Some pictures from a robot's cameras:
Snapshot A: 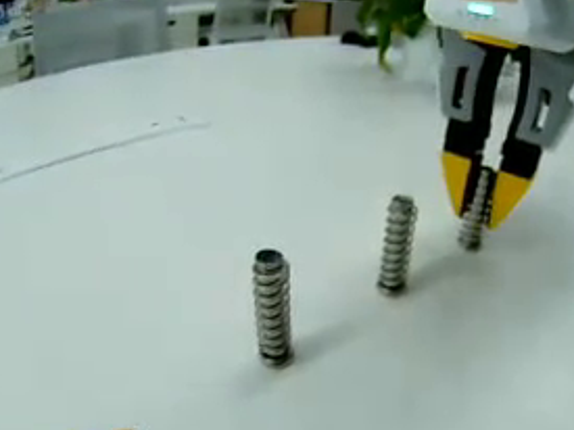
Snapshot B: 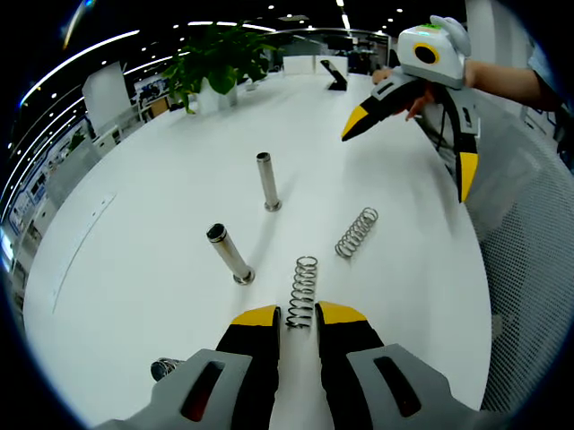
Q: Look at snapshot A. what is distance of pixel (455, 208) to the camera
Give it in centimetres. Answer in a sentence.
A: It's about 27.9 centimetres away.
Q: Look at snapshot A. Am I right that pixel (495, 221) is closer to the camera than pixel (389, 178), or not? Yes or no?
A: Yes
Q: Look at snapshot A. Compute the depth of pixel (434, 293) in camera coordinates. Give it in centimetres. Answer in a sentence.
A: It's 24.7 centimetres away.
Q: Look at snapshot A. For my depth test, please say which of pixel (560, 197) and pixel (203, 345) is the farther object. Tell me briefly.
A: Pixel (560, 197), by depth.
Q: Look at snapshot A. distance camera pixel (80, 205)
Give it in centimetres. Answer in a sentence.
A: I'd estimate 34.9 centimetres.
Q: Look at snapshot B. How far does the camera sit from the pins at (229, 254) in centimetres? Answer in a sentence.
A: That's 11.1 centimetres.
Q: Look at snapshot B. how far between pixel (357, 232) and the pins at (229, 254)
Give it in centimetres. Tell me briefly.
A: Somewhere around 10.4 centimetres.
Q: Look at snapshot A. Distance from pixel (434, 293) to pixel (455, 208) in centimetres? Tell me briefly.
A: approx 6.6 centimetres
